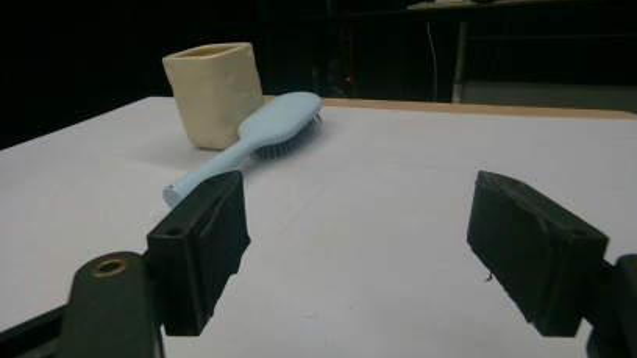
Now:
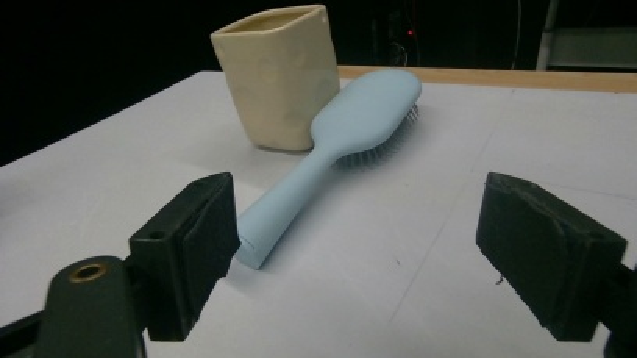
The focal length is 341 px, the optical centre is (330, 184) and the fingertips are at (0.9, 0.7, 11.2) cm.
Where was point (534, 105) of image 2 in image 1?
[404, 119]
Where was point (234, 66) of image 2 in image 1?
[180, 82]
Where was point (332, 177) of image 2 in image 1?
[252, 164]
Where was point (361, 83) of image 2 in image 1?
[278, 100]
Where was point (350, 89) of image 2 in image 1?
[269, 104]
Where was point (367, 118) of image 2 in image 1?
[278, 120]
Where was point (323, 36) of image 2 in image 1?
[249, 65]
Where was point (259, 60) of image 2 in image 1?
[199, 77]
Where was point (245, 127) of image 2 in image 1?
[187, 130]
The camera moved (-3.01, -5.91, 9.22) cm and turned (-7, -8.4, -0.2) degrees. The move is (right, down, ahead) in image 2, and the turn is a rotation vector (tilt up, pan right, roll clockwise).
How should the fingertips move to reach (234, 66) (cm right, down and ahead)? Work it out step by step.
Match in image 1: (180, 82)
Lens distortion: small
Corrected for the turn = (180, 82) rotated by (7, 8.4, 0.2) degrees = (232, 41)
Disparity in y = 41 - 66 = -25 px
Pixels from centre = 41 - 184 = -143 px
Depth = (focal length × move down - pixels from centre × move ahead) / disparity = (341 × (-5.91) - (-143) × 9.22) / (-25) = (-2015.31 - (-1318.46)) / (-25) = -696.85 / (-25) = 27.9 cm
Right of the camera = (x - centre x) × depth / focal length = (234 - 330) × 27.9 / 341 = -7.9 cm
Down from the camera = (y - centre y) × depth / focal length = (66 - 184) × 27.9 / 341 = -9.7 cm
Offset = (right, down, depth) - fingertips = (-7.9, -9.7, 27.9) - (0.9, 0.7, 11.2) = (-8.8, -10.4, 16.7) cm
Between the fingers? no
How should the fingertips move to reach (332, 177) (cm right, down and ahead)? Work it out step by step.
Match in image 1: (252, 164)
Lens distortion: small
Corrected for the turn = (252, 164) rotated by (7, 8.4, 0.2) degrees = (303, 122)
Disparity in y = 122 - 177 = -55 px
Pixels from centre = 122 - 184 = -62 px
Depth = (focal length × move down - pixels from centre × move ahead) / disparity = (341 × (-5.91) - (-62) × 9.22) / (-55) = (-2015.31 - (-571.64)) / (-55) = -1443.67 / (-55) = 26.2 cm
Right of the camera = (x - centre x) × depth / focal length = (332 - 330) × 26.2 / 341 = 0.2 cm
Down from the camera = (y - centre y) × depth / focal length = (177 - 184) × 26.2 / 341 = -0.5 cm
Offset = (right, down, depth) - fingertips = (0.2, -0.5, 26.2) - (0.9, 0.7, 11.2) = (-0.7, -1.2, 15.0) cm
Between the fingers? no
